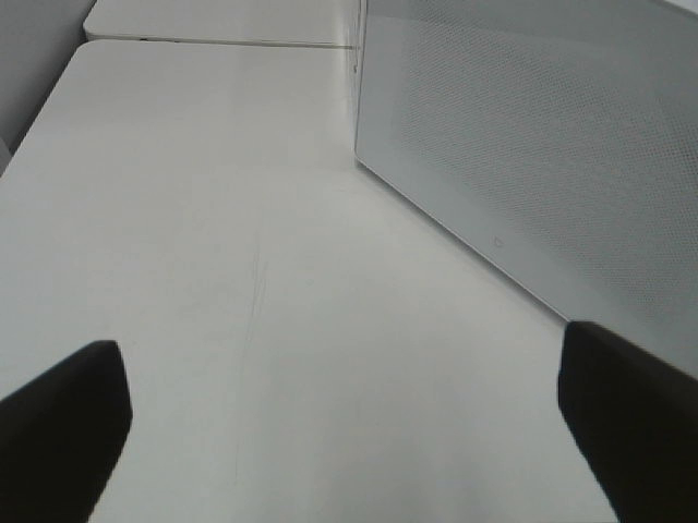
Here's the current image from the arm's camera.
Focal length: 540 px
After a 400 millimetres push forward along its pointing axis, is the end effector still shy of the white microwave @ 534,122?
No.

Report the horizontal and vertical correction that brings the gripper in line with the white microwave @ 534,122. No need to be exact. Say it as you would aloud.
One hundred thirty millimetres right and sixteen millimetres up.

